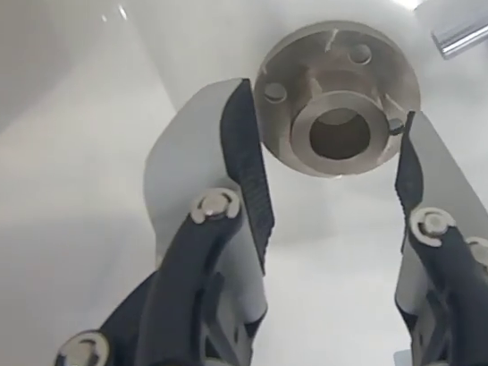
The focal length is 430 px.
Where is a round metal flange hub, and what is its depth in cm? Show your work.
Position in the image: (337, 91)
Opposite edges: (324, 23), (351, 173)
Apparent size = sqrt((351 - 324)**2 + (173 - 23)**2) = 152 px
Real size ~ 4.9 cm
Depth = focal length * real size / apparent size = 430 * 4.9 / 152 = 13.9 cm
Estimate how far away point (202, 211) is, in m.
0.092
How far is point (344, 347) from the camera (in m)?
0.223
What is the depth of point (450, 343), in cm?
7.0
